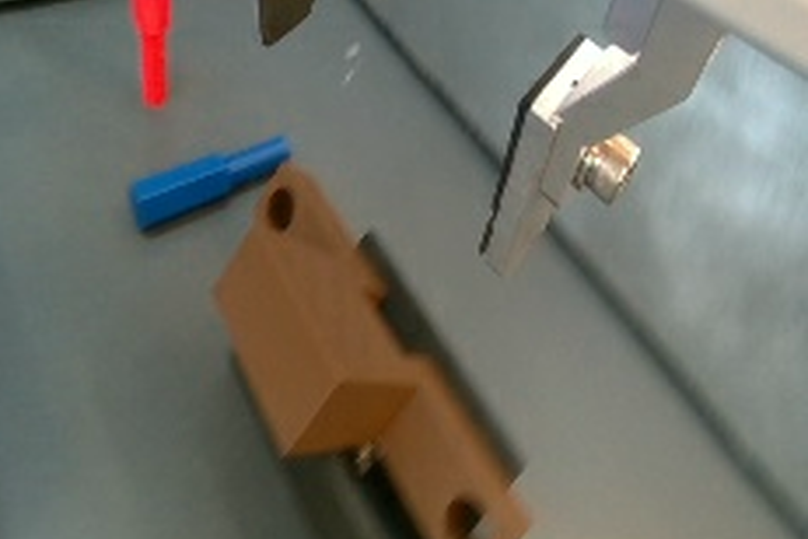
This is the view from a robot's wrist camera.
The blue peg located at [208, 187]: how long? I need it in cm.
10.0 cm

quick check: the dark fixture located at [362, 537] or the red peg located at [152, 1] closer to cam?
The dark fixture

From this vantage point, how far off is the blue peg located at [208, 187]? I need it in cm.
32.6 cm

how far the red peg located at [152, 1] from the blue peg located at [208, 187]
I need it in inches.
3.6 in

